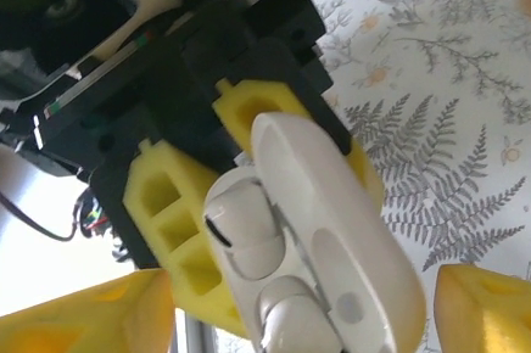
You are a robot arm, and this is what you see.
Width-wise, the tiny glossy white plastic earbud seen at 241,222 comes in at 1.3 cm.
The physical length of the tiny glossy white plastic earbud seen at 241,222 comes to roughly 2.1 cm.
